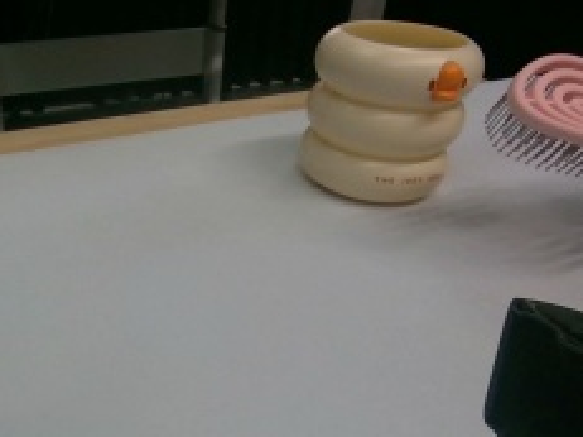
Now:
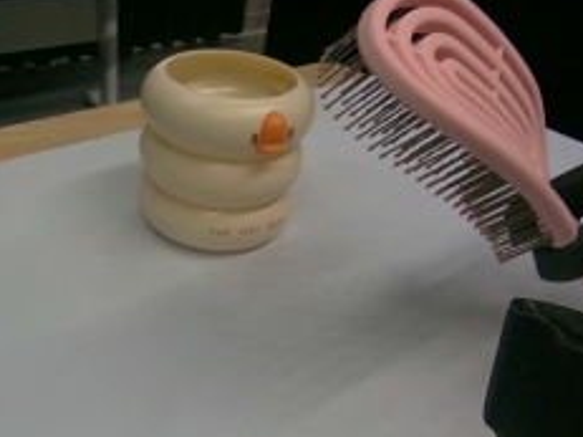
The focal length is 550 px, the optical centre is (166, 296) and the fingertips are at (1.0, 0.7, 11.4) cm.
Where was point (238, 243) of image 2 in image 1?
[399, 194]
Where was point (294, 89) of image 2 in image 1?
[466, 46]
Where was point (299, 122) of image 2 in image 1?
[471, 75]
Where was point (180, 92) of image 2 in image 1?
[360, 45]
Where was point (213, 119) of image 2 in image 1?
[392, 67]
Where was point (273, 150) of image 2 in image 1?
[448, 96]
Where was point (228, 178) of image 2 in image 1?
[399, 126]
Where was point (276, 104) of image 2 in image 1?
[452, 56]
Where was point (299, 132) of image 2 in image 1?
[468, 86]
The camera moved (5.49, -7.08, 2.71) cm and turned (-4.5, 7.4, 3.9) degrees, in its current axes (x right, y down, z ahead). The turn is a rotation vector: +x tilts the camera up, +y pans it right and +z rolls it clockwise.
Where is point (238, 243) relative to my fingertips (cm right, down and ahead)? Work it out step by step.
In image 1: (399, 194)
Lens distortion: small
With the camera's turn undone = (399, 194) rotated by (4.5, -7.4, -3.9) degrees = (314, 141)
Shift in y = 141 - 243 = -102 px
Pixels from centre = 141 - 296 = -155 px
Depth = (focal length * move down - pixels from centre * move ahead) / shift = (550 * (-7.08) - (-155) * 2.71) / (-102) = (-3894 - (-420.05)) / (-102) = -3473.95 / (-102) = 34.1 cm
Right of the camera = (x - centre x) * depth / focal length = (238 - 166) * 34.1 / 550 = 4.5 cm
Down from the camera = (y - centre y) * depth / focal length = (243 - 296) * 34.1 / 550 = -3.3 cm
From the fingertips = (right, down, depth) - fingertips = (4.5, -3.3, 34.1) - (1.0, 0.7, 11.4) = (3.5, -4.0, 22.7) cm
Between the fingers? no
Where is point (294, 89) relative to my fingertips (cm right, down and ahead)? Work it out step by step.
In image 1: (466, 46)
Lens distortion: small
With the camera's turn undone = (466, 46) rotated by (4.5, -7.4, -3.9) degrees = (371, -9)
Shift in y = -9 - 89 = -98 px
Pixels from centre = -9 - 296 = -305 px
Depth = (focal length * move down - pixels from centre * move ahead) / shift = (550 * (-7.08) - (-305) * 2.71) / (-98) = (-3894 - (-826.55)) / (-98) = -3067.45 / (-98) = 31.3 cm
Right of the camera = (x - centre x) * depth / focal length = (294 - 166) * 31.3 / 550 = 7.3 cm
Down from the camera = (y - centre y) * depth / focal length = (89 - 296) * 31.3 / 550 = -11.8 cm
From the fingertips = (right, down, depth) - fingertips = (7.3, -11.8, 31.3) - (1.0, 0.7, 11.4) = (6.3, -12.5, 19.9) cm
Between the fingers? no
